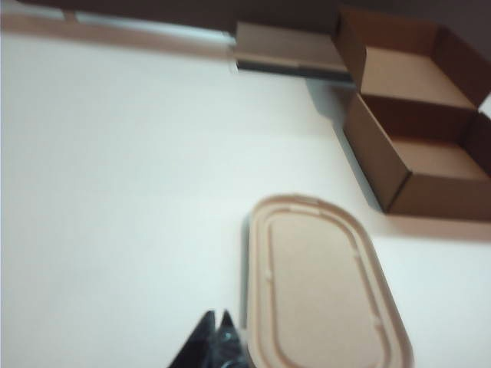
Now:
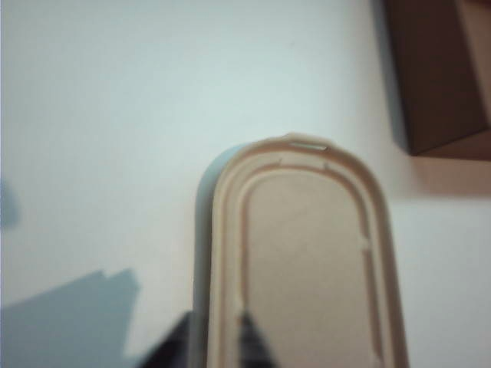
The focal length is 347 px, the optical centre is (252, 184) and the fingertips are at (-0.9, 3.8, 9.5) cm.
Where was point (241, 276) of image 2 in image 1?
[269, 262]
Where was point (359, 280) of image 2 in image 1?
[354, 273]
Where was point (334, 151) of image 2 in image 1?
[324, 203]
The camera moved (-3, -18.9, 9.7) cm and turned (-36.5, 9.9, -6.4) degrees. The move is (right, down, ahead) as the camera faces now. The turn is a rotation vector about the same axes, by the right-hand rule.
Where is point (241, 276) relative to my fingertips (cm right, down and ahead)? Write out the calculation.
In image 1: (269, 262)
Lens distortion: small
With the camera's turn undone = (269, 262) rotated by (36.5, -9.9, 6.4) degrees = (210, 28)
Parallax in y = 28 - 276 = -248 px
Pixels from centre = 28 - 184 = -156 px
Depth = (focal length * move down - pixels from centre * move ahead) / parallax = (347 * (-18.9) - (-156) * 9.7) / (-248) = (-6558.3 - (-1513.2)) / (-248) = -5045.1 / (-248) = 20.3 cm
Right of the camera = (x - centre x) * depth / focal length = (241 - 252) * 20.3 / 347 = -0.6 cm
Down from the camera = (y - centre y) * depth / focal length = (276 - 184) * 20.3 / 347 = 5.4 cm
From the fingertips = (right, down, depth) - fingertips = (-0.6, 5.4, 20.3) - (-0.9, 3.8, 9.5) = (0.3, 1.6, 10.8) cm
Between the fingers? no
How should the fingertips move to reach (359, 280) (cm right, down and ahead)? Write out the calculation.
In image 1: (354, 273)
Lens distortion: small
With the camera's turn undone = (354, 273) rotated by (36.5, -9.9, 6.4) degrees = (294, 52)
Parallax in y = 52 - 280 = -228 px
Pixels from centre = 52 - 184 = -132 px
Depth = (focal length * move down - pixels from centre * move ahead) / parallax = (347 * (-18.9) - (-132) * 9.7) / (-228) = (-6558.3 - (-1280.4)) / (-228) = -5277.9 / (-228) = 23.1 cm
Right of the camera = (x - centre x) * depth / focal length = (359 - 252) * 23.1 / 347 = 7.1 cm
Down from the camera = (y - centre y) * depth / focal length = (280 - 184) * 23.1 / 347 = 6.4 cm
From the fingertips = (right, down, depth) - fingertips = (7.1, 6.4, 23.1) - (-0.9, 3.8, 9.5) = (8.0, 2.6, 13.6) cm
Between the fingers? no
